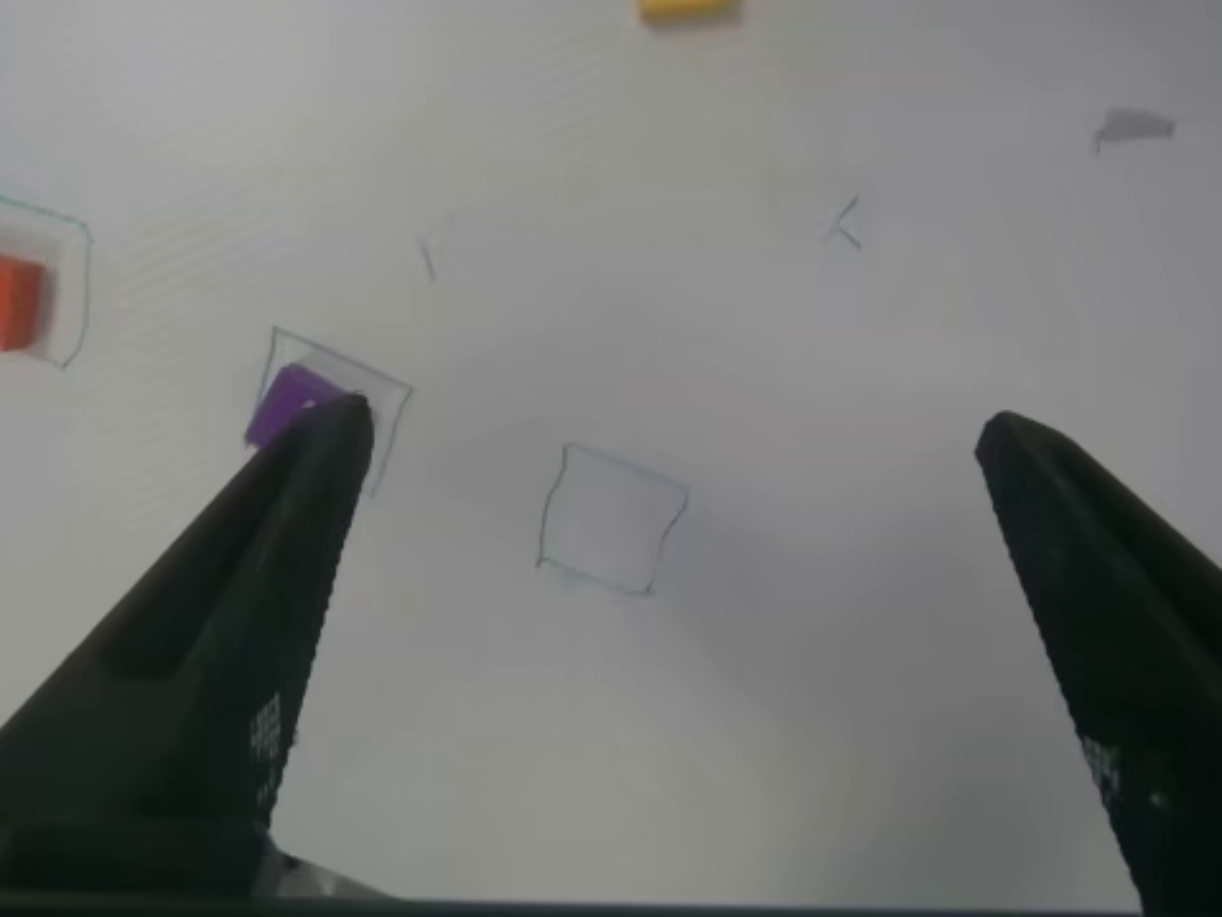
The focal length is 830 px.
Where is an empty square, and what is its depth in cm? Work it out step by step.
Pixel: (614, 520)
Edges: (548, 500), (664, 540)
Apparent size = √((664 - 548)² + (540 - 500)²) = 123 px
Actual size ≈ 4.7 cm
Depth = focal length · actual size / apparent size = 830 · 4.7 / 123 = 31.7 cm
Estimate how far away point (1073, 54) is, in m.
0.282
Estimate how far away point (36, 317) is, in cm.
28.1
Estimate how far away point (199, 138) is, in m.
0.271
